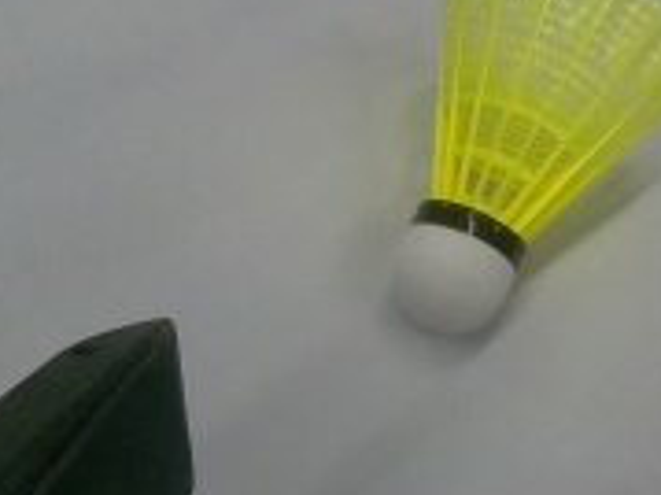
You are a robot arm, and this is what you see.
pixel of the shuttlecock: column 529, row 138
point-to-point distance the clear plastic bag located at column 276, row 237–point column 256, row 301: Not in view
sensor-to-point column 474, row 175 distance: 17.2 centimeters
